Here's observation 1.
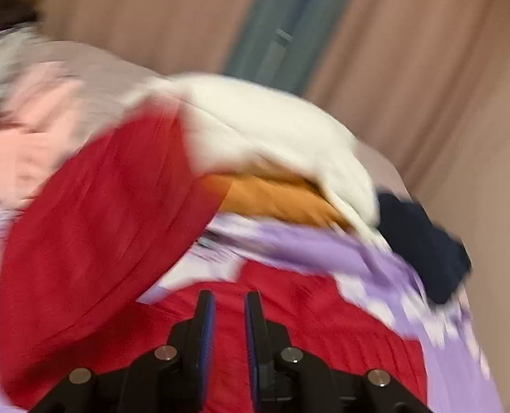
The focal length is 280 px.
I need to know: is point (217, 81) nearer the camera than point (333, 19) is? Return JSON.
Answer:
{"result": true}
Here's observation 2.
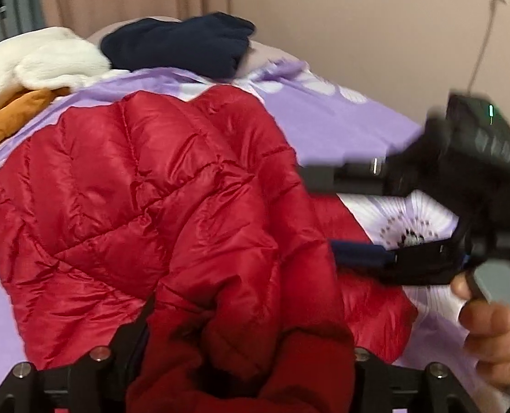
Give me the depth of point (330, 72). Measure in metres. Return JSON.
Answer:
{"result_m": 1.017}
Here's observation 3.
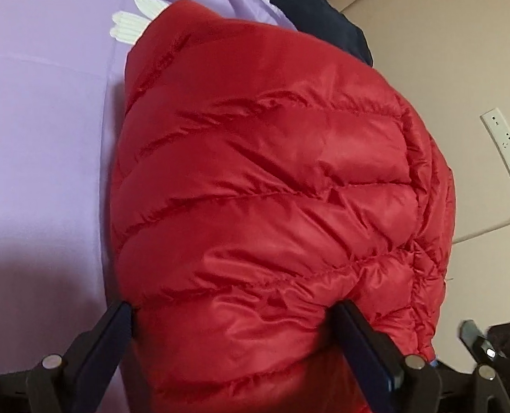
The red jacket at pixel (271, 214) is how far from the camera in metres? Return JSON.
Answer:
{"result_m": 0.096}
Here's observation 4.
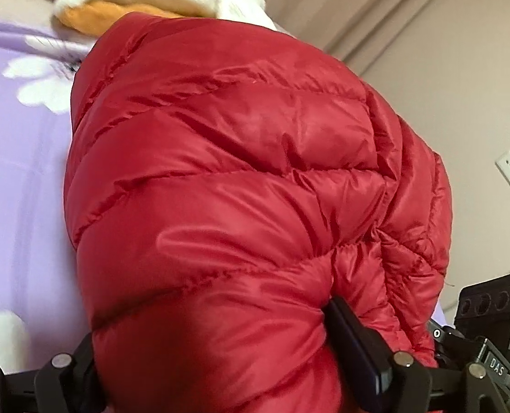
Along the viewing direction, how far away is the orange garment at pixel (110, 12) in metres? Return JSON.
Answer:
{"result_m": 0.281}
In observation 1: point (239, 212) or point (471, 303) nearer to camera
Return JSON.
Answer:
{"result": "point (239, 212)"}
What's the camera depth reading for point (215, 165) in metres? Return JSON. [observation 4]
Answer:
{"result_m": 0.082}
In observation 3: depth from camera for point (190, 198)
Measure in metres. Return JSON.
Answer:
{"result_m": 0.100}
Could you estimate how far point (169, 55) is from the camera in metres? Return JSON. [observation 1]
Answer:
{"result_m": 1.042}
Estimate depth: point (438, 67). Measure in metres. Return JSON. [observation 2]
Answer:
{"result_m": 0.654}
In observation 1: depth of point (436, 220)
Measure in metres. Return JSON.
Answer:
{"result_m": 1.310}
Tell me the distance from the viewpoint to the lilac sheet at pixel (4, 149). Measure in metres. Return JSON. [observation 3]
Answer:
{"result_m": 0.123}
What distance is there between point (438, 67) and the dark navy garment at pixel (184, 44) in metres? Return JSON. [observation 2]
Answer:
{"result_m": 0.732}
